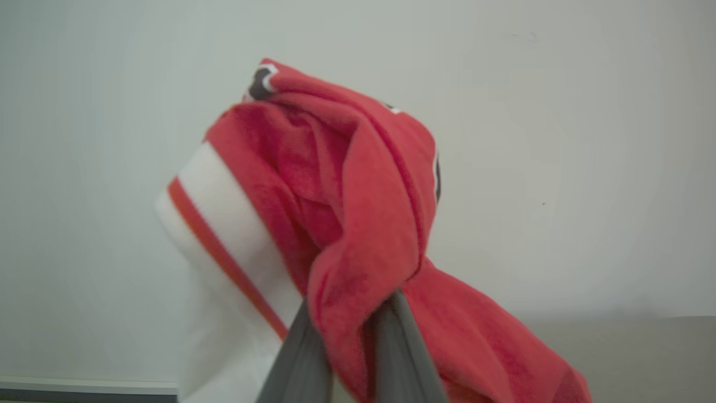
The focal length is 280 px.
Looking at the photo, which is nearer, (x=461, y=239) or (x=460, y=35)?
(x=460, y=35)

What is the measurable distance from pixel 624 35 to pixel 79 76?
91.8 cm

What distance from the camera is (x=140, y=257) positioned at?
0.509m

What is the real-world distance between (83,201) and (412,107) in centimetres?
59.8

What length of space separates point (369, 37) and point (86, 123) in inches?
18.95

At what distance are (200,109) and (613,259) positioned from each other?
2.909 feet

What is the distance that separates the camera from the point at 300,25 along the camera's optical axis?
449 millimetres

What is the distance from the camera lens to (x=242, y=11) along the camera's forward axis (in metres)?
0.438

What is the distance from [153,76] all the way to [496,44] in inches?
21.92

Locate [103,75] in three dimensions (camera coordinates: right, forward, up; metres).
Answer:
(-0.402, 0.442, 0.199)

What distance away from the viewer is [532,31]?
1.556ft

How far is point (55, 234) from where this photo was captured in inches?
19.14

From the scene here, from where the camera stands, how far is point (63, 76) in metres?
0.436

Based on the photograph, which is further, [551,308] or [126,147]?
[551,308]

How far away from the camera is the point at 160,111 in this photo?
0.460 meters

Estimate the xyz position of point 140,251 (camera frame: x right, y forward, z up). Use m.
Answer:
(-0.405, 0.507, -0.093)

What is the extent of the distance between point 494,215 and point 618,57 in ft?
1.161

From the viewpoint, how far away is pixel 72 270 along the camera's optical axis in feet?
1.651

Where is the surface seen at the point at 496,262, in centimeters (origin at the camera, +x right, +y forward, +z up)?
(29.1, 57.2, -12.7)

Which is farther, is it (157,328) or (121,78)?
(157,328)

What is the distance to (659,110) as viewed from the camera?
52.2cm
